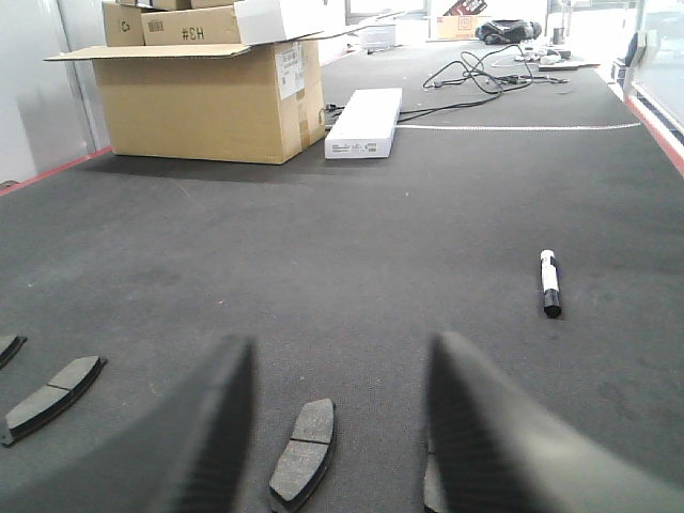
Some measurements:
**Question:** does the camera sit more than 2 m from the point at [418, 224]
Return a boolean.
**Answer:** false

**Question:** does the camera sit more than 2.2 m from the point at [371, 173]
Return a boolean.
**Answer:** false

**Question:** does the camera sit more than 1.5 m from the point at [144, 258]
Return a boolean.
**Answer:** false

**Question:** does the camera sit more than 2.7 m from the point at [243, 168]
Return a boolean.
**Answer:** false

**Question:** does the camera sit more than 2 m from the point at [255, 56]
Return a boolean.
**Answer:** false

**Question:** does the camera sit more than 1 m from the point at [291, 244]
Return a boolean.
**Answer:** false

